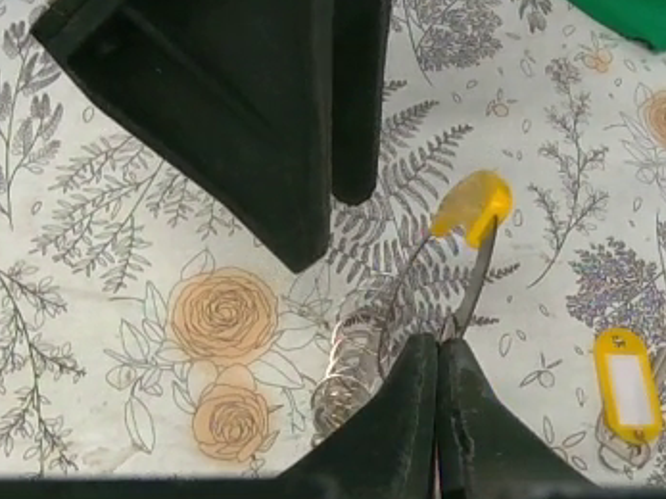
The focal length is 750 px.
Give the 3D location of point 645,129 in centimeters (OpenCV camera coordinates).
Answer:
(15.1, -5.8, 34.7)

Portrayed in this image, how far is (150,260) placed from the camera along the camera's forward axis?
11.61 inches

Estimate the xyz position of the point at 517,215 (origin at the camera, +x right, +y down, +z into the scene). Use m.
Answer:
(0.079, -0.015, 0.318)

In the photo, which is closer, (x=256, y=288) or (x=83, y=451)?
(x=83, y=451)

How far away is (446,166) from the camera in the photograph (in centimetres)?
32.7

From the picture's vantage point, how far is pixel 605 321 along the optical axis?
29.6 cm

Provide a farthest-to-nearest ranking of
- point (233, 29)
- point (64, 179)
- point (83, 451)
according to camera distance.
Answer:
point (64, 179) → point (83, 451) → point (233, 29)

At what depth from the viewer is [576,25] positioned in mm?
376

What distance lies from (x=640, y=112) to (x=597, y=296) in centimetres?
10.8

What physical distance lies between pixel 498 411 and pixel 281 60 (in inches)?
4.20

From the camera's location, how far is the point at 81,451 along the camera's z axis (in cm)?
26.0

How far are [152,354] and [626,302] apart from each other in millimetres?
188

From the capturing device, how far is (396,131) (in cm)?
33.3

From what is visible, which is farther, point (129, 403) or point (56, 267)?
point (56, 267)

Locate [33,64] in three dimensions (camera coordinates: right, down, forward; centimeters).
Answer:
(-12.3, -7.7, 33.4)

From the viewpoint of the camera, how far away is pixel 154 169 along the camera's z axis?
314 mm

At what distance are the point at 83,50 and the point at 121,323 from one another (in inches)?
4.88

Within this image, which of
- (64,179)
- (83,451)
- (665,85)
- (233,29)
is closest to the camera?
(233,29)

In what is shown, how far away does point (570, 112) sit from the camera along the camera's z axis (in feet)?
1.141

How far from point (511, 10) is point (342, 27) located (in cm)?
18.4

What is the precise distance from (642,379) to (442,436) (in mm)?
214

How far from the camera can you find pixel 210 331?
0.283 metres

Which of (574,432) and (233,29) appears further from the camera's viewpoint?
(574,432)
